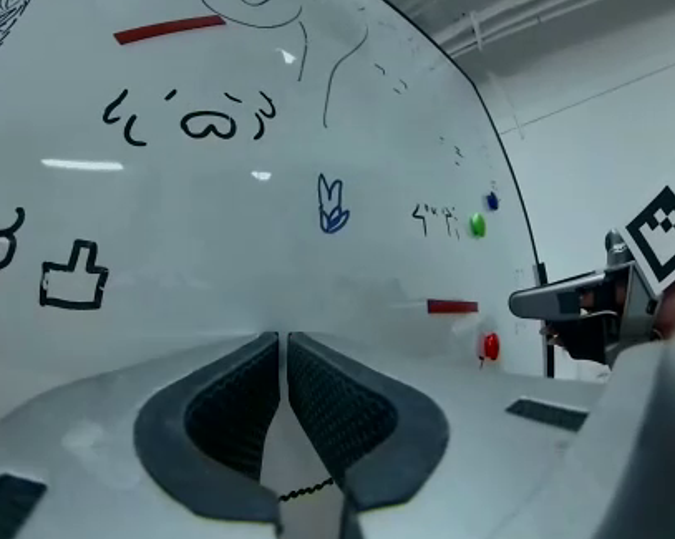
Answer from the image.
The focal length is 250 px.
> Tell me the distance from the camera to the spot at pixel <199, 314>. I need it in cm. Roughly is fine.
9 centimeters.
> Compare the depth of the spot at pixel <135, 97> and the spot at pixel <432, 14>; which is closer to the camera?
The spot at pixel <135, 97>.
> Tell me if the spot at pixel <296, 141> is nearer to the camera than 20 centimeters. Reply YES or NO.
YES.
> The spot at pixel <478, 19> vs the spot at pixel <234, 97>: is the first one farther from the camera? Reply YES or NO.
YES.
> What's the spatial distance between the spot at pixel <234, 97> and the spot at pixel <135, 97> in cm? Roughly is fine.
6 centimeters.
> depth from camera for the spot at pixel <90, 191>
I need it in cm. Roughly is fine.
6 centimeters.
